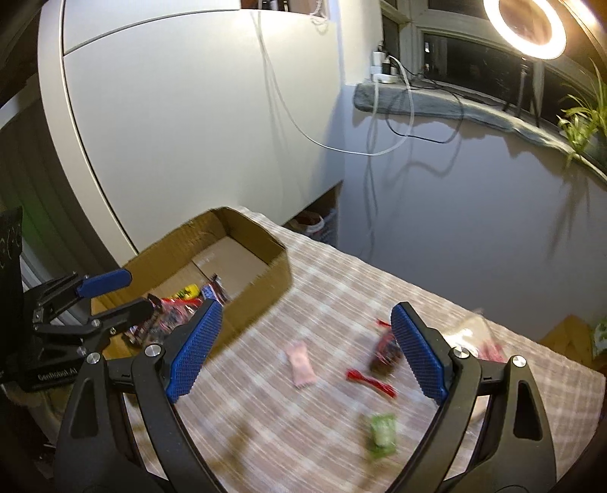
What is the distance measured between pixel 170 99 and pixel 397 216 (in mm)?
670

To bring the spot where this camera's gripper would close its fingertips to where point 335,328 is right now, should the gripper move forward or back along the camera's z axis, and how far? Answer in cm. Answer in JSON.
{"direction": "forward", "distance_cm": 12.0}

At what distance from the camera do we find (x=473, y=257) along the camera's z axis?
566mm

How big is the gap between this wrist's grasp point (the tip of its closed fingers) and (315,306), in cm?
15.1

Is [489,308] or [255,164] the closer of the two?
[255,164]

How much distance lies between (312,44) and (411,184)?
458mm

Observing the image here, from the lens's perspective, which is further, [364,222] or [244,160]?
[364,222]

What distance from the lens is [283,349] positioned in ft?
0.77

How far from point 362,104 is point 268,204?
0.37 meters

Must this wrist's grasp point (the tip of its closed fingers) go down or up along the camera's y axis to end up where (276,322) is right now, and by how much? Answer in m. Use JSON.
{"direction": "down", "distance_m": 0.061}

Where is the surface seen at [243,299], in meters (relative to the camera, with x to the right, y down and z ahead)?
(-0.062, 0.061, 0.228)

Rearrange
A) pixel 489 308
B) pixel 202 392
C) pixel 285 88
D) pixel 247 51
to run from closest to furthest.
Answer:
pixel 202 392 < pixel 247 51 < pixel 285 88 < pixel 489 308

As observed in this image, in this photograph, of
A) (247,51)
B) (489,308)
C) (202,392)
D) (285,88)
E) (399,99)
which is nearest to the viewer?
(202,392)

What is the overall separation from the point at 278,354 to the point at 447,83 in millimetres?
1374

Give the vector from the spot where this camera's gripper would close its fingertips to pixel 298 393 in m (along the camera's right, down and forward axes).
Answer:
(-0.007, 0.117, 0.067)

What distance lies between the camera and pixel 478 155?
0.42 meters

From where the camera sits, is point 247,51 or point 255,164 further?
point 255,164

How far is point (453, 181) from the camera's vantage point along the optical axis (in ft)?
1.66

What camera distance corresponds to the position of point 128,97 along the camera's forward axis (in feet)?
0.69

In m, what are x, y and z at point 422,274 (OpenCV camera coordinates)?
(0.413, 0.122, 0.743)

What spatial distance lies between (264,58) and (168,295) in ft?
1.48

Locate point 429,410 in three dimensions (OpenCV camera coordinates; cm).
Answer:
(12.5, 17.1, 16.1)

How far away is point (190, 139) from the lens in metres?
0.32

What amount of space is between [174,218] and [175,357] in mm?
351

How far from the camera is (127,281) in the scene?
0.559 feet

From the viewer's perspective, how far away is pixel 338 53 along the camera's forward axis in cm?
47.9

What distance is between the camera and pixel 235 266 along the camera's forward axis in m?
0.33
